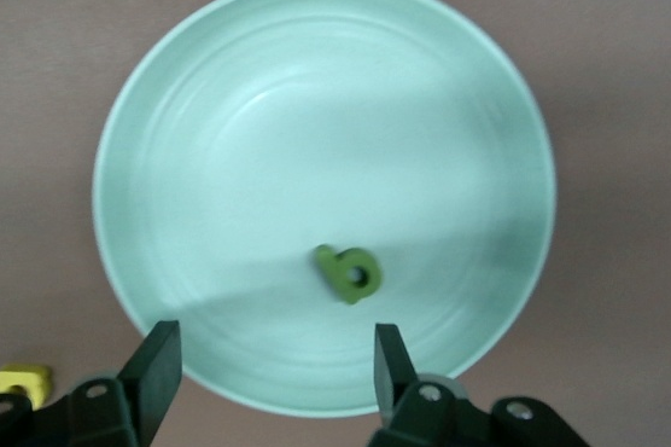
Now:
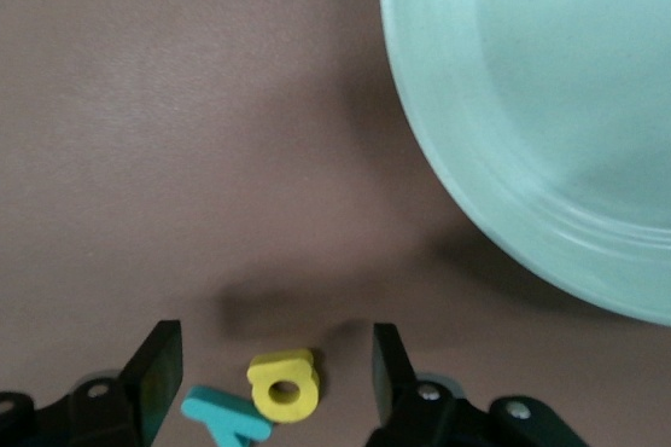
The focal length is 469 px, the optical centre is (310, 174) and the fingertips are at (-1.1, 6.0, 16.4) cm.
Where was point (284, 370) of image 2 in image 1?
[20, 378]
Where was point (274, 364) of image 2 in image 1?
[14, 373]
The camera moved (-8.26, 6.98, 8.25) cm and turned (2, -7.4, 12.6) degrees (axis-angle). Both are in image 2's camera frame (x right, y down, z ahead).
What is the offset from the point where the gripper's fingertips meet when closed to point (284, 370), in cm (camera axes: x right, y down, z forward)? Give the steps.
Same point in image 1: (20, 378)
Lens distortion: small
With the camera's turn undone = (20, 378) rotated by (-2, 7.4, -12.6) degrees = (143, 434)
Disparity in x = 143 - 284 = -141 px
Pixels from centre = 143 - 310 = -167 px
Depth = (focal length * move right - pixels from centre * move ahead) / disparity = (469 * (-8.26) - (-167) * 8.25) / (-141) = (-3873.94 - (-1377.75)) / (-141) = -2496.19 / (-141) = 17.7 cm
Right of the camera = (x - centre x) * depth / focal length = (284 - 310) * 17.7 / 469 = -1.0 cm
Down from the camera = (y - centre y) * depth / focal length = (370 - 174) * 17.7 / 469 = 7.4 cm
Offset = (right, down, depth) - fingertips = (-1.0, 7.4, 17.7) - (-1.1, 6.0, 16.4) = (0.1, 1.4, 1.3) cm
Between the fingers? maybe
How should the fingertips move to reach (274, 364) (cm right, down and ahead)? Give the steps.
Same point in image 1: (14, 373)
Lens distortion: small
With the camera's turn undone = (14, 373) rotated by (-2, 7.4, -12.6) degrees = (137, 430)
Disparity in x = 137 - 274 = -137 px
Pixels from centre = 137 - 310 = -173 px
Depth = (focal length * move right - pixels from centre * move ahead) / disparity = (469 * (-8.26) - (-173) * 8.25) / (-137) = (-3873.94 - (-1427.25)) / (-137) = -2446.69 / (-137) = 17.9 cm
Right of the camera = (x - centre x) * depth / focal length = (274 - 310) * 17.9 / 469 = -1.4 cm
Down from the camera = (y - centre y) * depth / focal length = (364 - 174) * 17.9 / 469 = 7.3 cm
Offset = (right, down, depth) - fingertips = (-1.4, 7.3, 17.9) - (-1.1, 6.0, 16.4) = (-0.3, 1.3, 1.5) cm
Between the fingers? maybe
